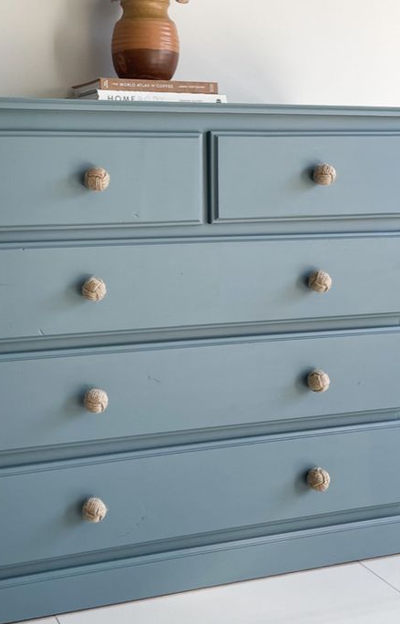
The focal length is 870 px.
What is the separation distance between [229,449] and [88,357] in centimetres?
34

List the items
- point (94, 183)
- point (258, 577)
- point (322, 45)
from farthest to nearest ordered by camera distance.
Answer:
point (322, 45), point (258, 577), point (94, 183)

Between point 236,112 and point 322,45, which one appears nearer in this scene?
point 236,112

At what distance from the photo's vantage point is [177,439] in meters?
1.66

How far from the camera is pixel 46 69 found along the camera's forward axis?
1.90 metres

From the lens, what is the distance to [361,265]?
1.77 meters

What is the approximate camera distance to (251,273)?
1.67 m

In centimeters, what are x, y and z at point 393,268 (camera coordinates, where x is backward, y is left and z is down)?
(-180, -39, -9)

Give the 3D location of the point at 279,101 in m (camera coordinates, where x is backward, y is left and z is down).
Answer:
(-2.15, -0.20, -0.53)

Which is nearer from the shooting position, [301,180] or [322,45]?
[301,180]

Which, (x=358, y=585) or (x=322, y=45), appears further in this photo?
(x=322, y=45)

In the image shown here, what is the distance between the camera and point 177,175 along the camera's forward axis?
1.57 metres

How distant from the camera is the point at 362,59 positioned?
2.24m

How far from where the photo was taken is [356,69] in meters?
2.24

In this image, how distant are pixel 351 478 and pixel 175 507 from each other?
0.39 meters

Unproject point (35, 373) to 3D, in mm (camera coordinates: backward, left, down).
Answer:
(-1520, 287, 106)

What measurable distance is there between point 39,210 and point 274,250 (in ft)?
1.54

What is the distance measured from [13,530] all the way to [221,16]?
4.14 ft

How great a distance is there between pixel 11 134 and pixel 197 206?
1.20 ft

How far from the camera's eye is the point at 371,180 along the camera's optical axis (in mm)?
1751

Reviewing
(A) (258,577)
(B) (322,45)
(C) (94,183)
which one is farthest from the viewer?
(B) (322,45)

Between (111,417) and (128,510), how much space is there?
18 cm

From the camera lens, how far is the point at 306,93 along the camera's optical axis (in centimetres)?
219
